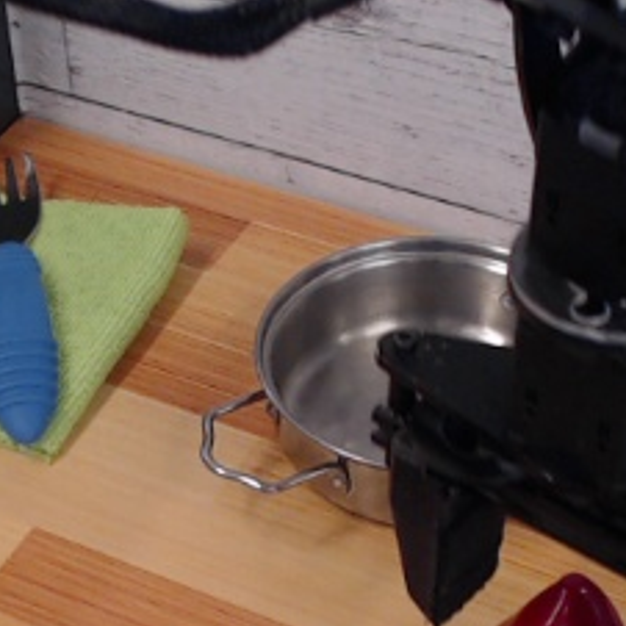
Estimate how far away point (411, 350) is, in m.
0.362
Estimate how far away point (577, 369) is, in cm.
31.6
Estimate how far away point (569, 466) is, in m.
0.333
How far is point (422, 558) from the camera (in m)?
0.379
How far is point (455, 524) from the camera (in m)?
0.374
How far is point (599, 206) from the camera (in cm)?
29.0
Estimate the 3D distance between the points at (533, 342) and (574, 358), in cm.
0.9
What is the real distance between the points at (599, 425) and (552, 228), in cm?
4.1
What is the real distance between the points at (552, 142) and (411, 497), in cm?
10.0
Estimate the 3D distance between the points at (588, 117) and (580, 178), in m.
0.011
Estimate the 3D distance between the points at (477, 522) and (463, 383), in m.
0.043
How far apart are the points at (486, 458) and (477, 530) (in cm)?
2.8
